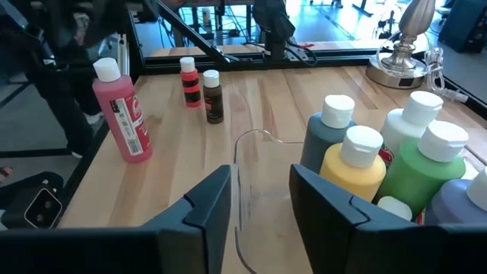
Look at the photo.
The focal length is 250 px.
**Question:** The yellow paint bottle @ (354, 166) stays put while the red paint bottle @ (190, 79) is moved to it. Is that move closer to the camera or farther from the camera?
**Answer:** Closer

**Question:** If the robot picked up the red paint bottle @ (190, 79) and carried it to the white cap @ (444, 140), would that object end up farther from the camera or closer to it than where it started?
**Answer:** Closer

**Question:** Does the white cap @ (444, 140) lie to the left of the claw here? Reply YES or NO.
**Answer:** NO

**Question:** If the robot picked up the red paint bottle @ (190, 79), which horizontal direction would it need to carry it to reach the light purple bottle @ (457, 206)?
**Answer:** Right

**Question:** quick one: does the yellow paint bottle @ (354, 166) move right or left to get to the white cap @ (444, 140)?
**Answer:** Right

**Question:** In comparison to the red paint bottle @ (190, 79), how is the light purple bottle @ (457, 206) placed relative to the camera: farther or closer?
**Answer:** Closer

